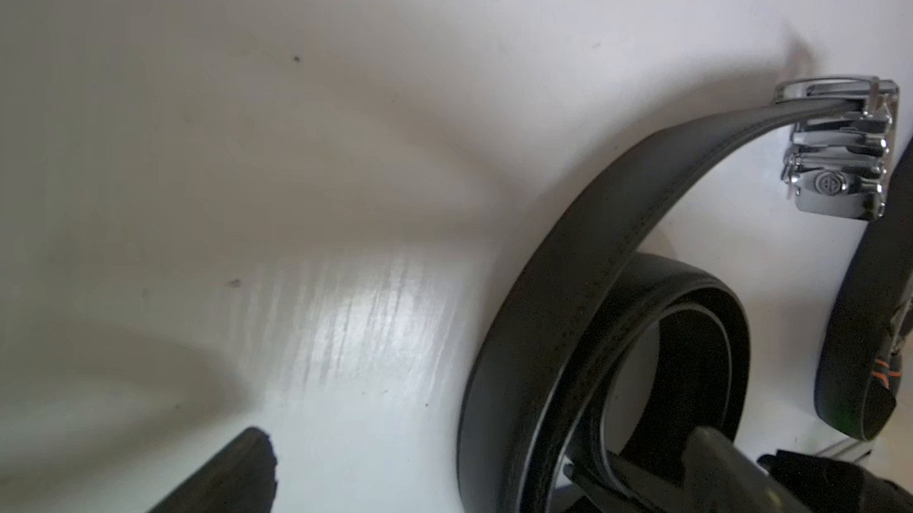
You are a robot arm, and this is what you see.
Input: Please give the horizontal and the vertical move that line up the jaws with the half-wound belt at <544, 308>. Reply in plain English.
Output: Roughly 2.0 centimetres right and 0.3 centimetres up.
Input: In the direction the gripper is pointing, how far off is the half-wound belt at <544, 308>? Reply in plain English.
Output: That'd be 4.3 centimetres.
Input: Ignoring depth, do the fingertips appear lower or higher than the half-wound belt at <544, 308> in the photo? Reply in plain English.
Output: In the photo, the fingertips appear lower than the half-wound belt at <544, 308>.
